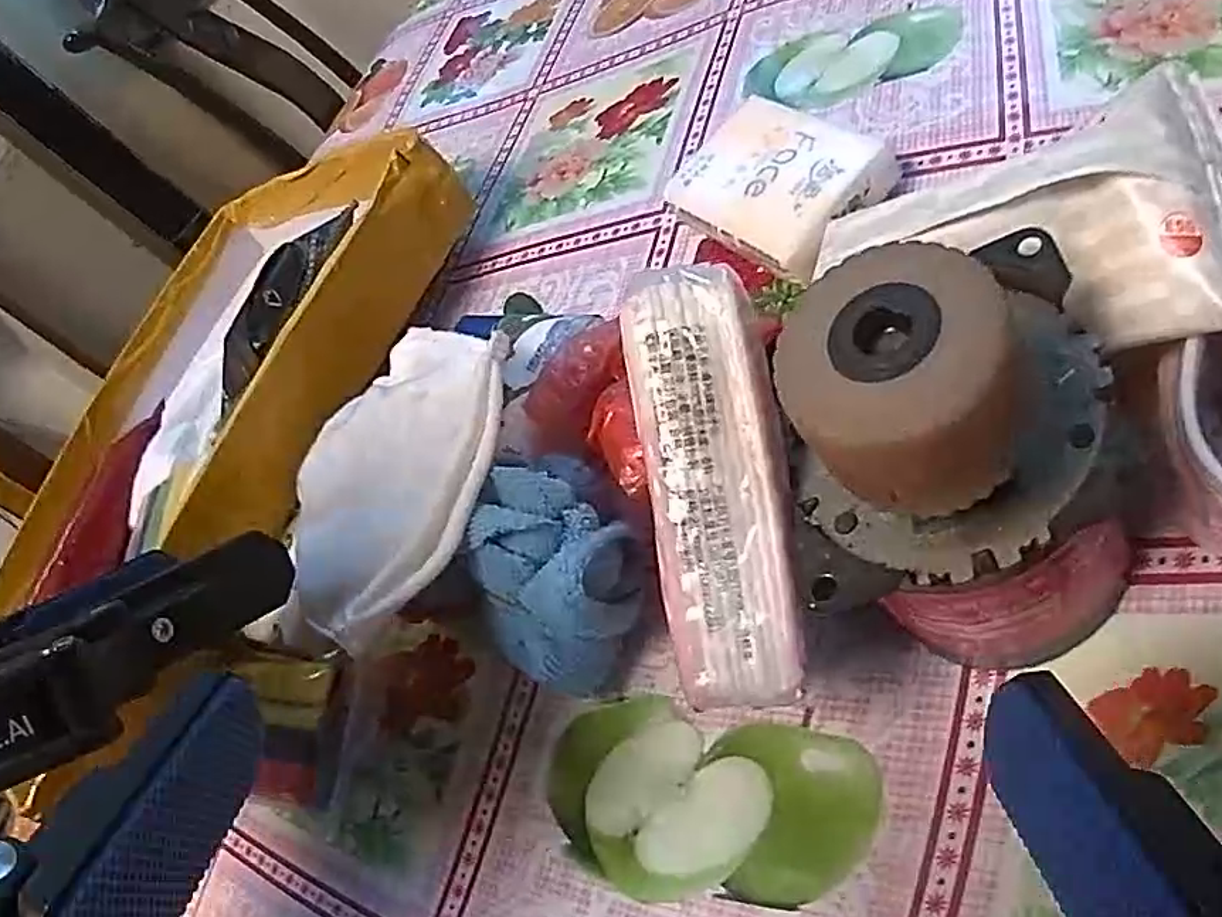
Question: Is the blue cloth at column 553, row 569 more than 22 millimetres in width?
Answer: Yes

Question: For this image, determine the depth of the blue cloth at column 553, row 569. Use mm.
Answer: 194 millimetres

